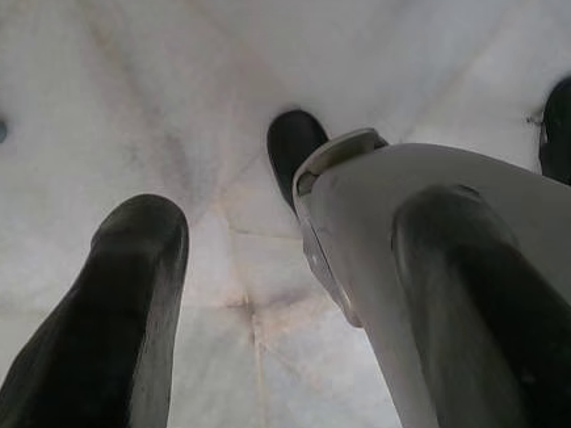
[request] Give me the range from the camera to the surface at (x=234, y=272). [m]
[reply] About 0.627 metres.
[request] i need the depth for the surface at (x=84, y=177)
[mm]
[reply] 590 millimetres or so.
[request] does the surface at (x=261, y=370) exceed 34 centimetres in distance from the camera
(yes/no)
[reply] yes
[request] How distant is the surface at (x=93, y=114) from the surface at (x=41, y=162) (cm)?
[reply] approx 8.4 centimetres
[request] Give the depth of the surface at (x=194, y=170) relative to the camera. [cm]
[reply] It's 59.3 centimetres away.
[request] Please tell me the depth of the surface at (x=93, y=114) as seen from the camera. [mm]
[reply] That's 571 millimetres.
